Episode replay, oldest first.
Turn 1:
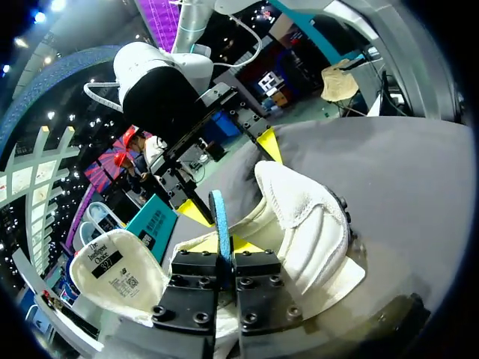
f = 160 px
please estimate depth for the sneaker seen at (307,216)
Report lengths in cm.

About 8.4 cm

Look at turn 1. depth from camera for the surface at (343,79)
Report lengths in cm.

About 132.7 cm

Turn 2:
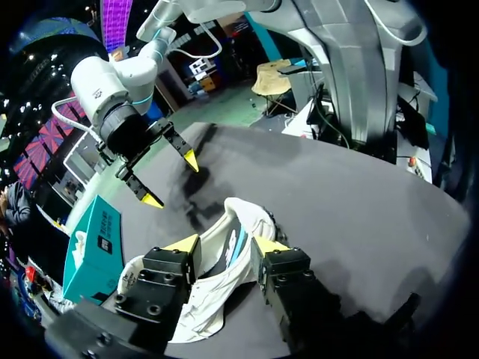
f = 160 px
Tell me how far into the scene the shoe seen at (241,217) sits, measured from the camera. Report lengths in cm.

About 17.7 cm

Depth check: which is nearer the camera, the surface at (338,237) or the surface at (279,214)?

The surface at (338,237)

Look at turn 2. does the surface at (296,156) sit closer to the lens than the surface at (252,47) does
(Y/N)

Y

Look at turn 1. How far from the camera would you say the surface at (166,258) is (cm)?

About 39.4 cm

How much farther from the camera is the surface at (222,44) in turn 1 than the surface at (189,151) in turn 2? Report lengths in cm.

365.6 cm

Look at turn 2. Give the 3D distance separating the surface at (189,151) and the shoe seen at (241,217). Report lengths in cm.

About 14.3 cm

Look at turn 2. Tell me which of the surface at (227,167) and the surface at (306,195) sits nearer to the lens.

The surface at (306,195)

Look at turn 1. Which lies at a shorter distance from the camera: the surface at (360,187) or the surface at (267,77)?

The surface at (360,187)

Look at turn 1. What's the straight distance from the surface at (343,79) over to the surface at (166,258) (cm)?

About 234.7 cm

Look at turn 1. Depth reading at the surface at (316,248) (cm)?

About 8.0 cm

